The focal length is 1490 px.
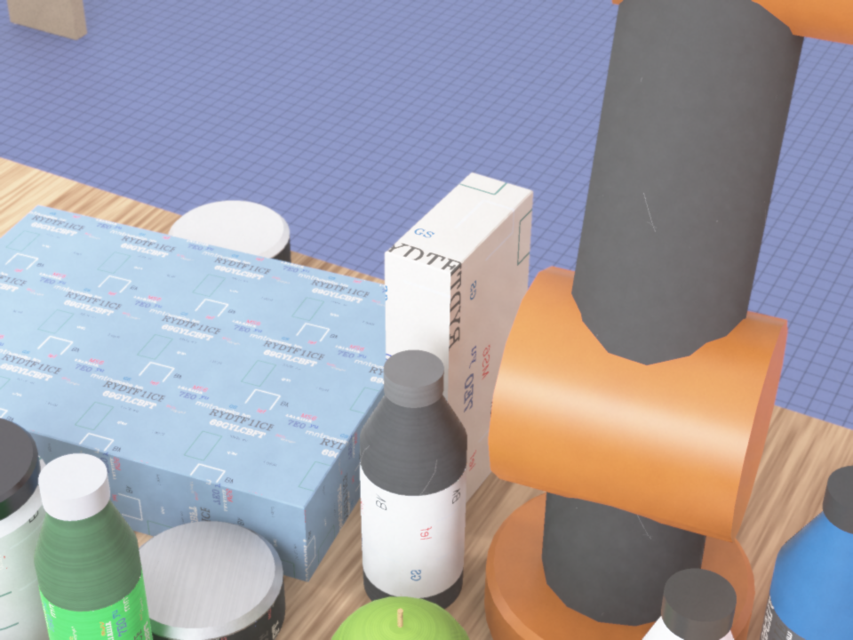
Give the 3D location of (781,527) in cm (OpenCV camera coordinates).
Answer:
(20.5, 12.0, 86.1)

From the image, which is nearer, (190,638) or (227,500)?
(190,638)

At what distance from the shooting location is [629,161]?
2.137 feet

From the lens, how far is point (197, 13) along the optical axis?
134.45 inches

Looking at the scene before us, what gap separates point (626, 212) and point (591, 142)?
2328mm

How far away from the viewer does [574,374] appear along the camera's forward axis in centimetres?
67.6

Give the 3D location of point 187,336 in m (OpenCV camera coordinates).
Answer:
(-0.146, 0.010, 0.909)

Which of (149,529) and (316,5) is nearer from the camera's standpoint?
(149,529)

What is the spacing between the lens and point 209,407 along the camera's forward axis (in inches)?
33.66

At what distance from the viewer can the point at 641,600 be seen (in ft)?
2.436

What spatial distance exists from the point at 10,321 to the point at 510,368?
1.240 feet

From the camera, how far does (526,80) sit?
316.3cm

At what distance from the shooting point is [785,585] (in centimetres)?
66.0

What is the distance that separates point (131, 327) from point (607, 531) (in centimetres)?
34.7

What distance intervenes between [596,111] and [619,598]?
2393 millimetres

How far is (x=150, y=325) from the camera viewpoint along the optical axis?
91.7 cm

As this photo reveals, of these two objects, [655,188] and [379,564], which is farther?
[379,564]
